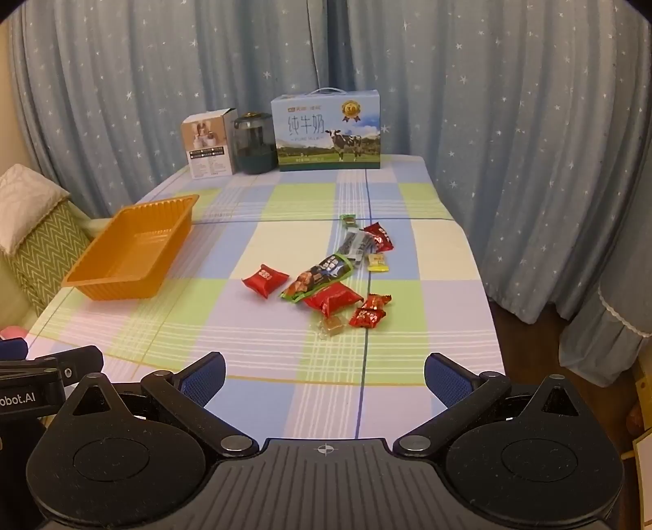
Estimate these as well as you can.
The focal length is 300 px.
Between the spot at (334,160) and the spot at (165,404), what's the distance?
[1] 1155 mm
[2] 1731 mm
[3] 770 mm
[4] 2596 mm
[3] 770 mm
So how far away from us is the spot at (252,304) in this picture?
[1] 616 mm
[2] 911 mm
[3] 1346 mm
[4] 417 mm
[4] 417 mm
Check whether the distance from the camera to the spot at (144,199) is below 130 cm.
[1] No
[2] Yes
[2] Yes
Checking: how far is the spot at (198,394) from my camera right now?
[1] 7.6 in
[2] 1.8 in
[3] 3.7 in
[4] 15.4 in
[3] 3.7 in
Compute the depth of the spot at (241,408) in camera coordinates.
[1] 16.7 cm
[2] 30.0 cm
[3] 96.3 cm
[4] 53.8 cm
[2] 30.0 cm
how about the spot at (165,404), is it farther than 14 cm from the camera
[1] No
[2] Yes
[1] No
